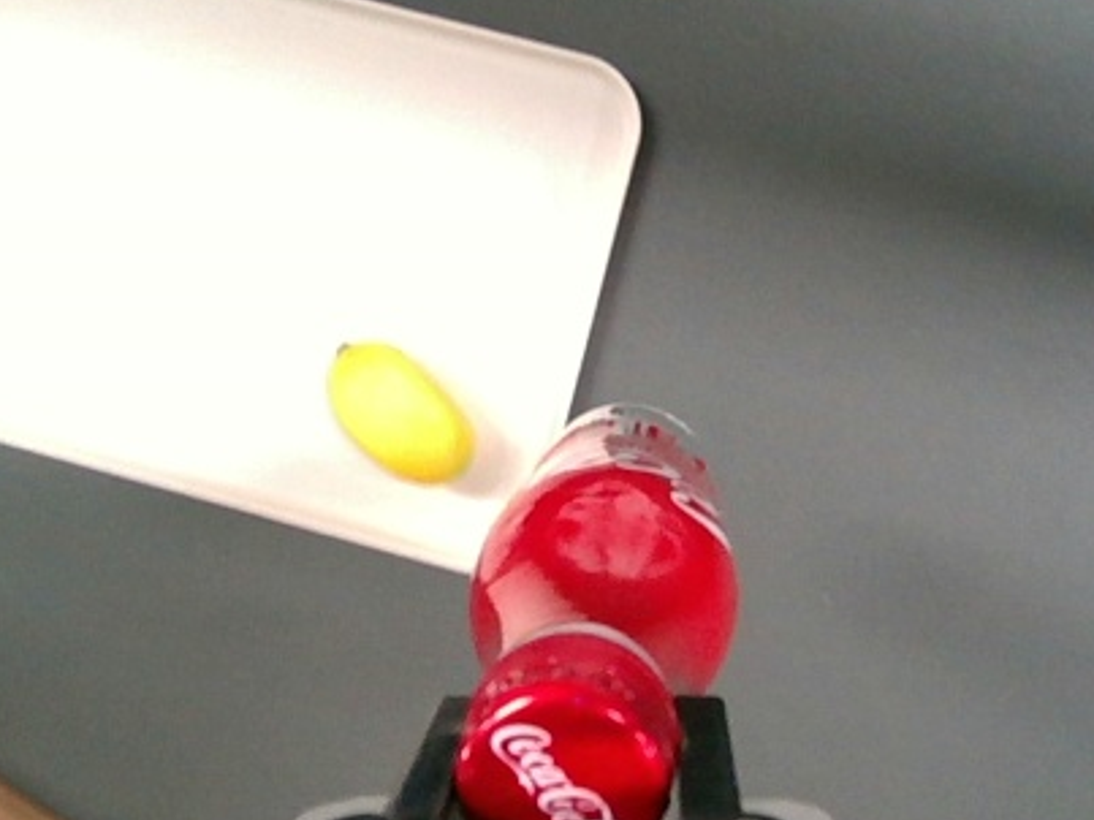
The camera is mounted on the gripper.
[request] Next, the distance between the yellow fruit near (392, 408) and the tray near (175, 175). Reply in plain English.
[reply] Taking depth into account, the yellow fruit near (392, 408) and the tray near (175, 175) are 179 millimeters apart.
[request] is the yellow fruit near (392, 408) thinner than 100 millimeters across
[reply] yes
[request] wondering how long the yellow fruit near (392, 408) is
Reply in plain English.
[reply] At full length, the yellow fruit near (392, 408) measures close to 83 millimeters.
